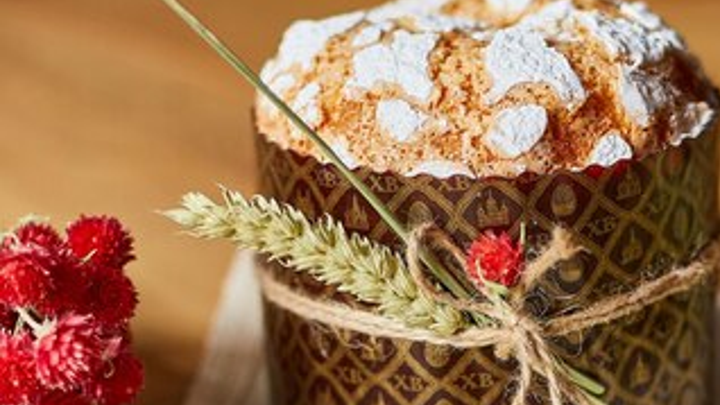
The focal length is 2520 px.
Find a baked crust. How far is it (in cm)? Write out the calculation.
Location: (492, 82)
Edges: (270, 82), (705, 78)
Span in the image = sqrt((705 - 270)^2 + (82 - 78)^2) = 435 px
True span ≈ 12.6 cm
Distance from the camera = focal length * true span / span in the image = 2520 * 12.6 / 435 = 73.0 cm
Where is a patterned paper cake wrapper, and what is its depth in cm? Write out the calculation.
Location: (478, 383)
Edges: (270, 378), (714, 279)
Span in the image = sqrt((714 - 270)^2 + (378 - 279)^2) = 455 px
True span ≈ 13.5 cm
Distance from the camera = focal length * true span / span in the image = 2520 * 13.5 / 455 = 74.8 cm
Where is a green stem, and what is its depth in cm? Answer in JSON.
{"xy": [318, 139], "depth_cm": 69.8}
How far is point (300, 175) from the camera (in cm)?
73.9
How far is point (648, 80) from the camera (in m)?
0.734
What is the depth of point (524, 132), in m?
0.715
